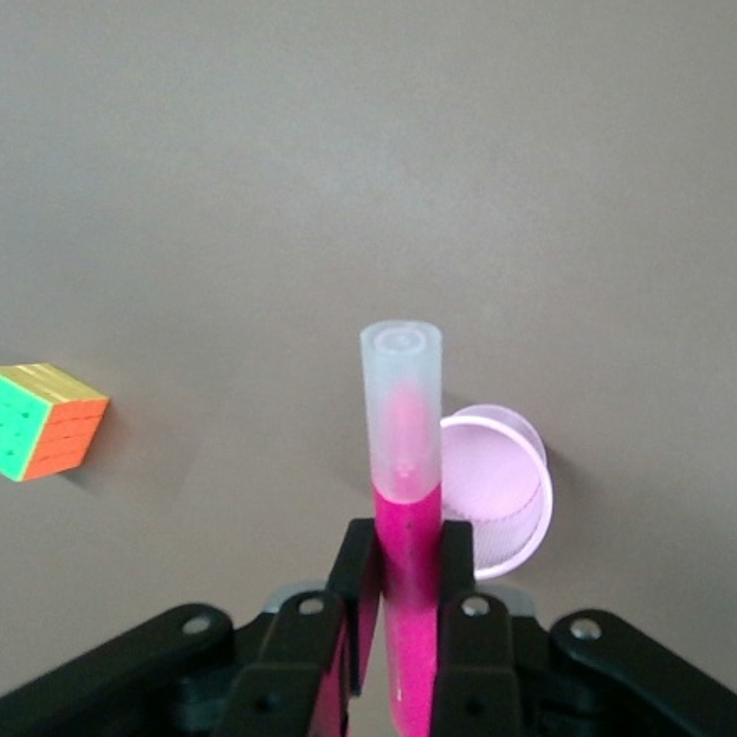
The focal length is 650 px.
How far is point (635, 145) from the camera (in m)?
0.435
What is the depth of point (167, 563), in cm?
48.7
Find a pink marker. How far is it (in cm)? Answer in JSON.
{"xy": [402, 351], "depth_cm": 13.5}
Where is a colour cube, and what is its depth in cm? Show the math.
Pixel: (29, 418)
Endpoints: (5, 474), (52, 366)
Size in pixels = sqrt((52 - 5)**2 + (474 - 366)**2) = 118 px
Real size ~ 8.4 cm
Depth = focal length * real size / size in pixels = 650 * 8.4 / 118 = 46.3 cm
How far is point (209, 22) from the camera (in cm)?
47.8
